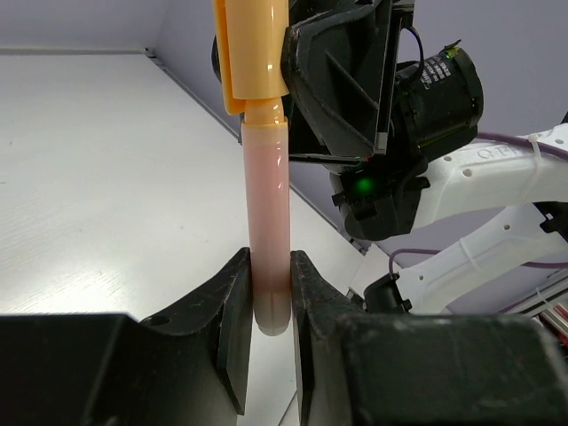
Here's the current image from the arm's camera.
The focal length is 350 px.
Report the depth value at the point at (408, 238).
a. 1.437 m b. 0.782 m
b
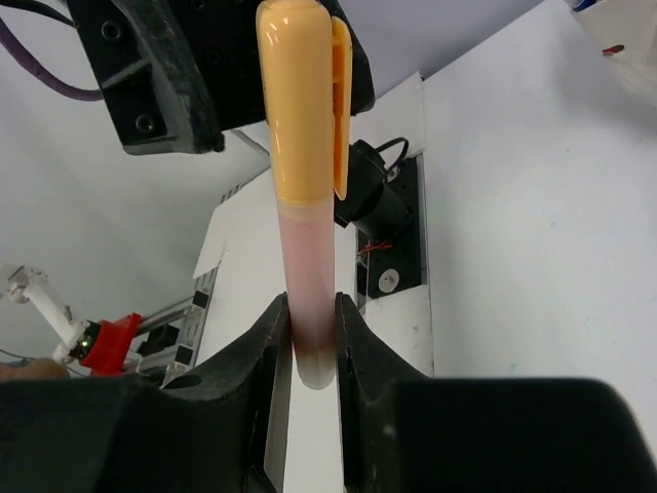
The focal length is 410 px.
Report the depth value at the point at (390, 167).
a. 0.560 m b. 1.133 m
a
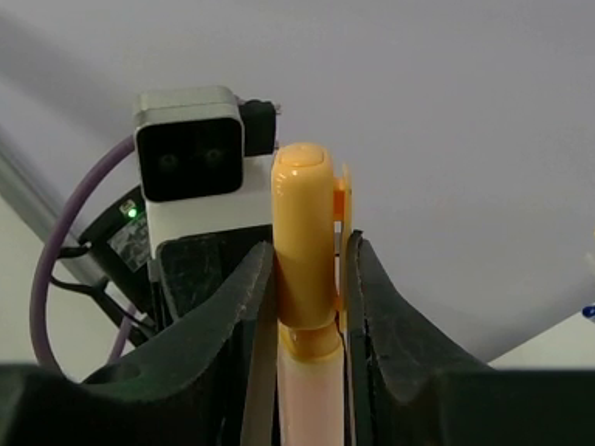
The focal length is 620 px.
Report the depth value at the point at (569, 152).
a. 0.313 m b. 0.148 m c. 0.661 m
c
